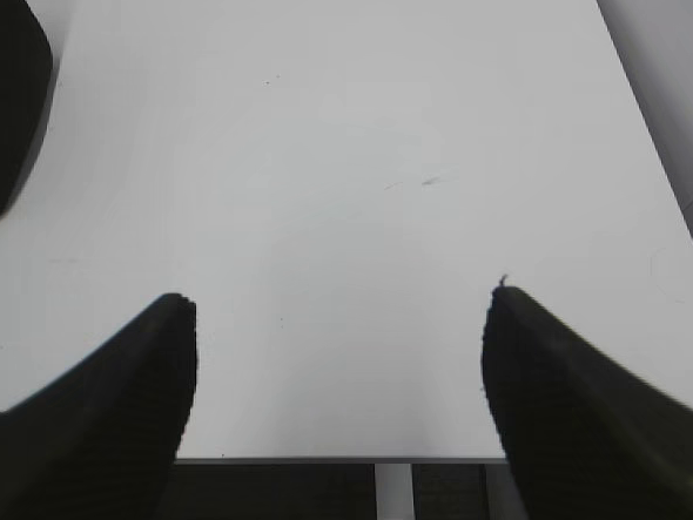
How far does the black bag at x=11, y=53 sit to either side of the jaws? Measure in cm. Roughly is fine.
left by 21 cm
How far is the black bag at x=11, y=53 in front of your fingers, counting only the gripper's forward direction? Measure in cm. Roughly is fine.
30 cm
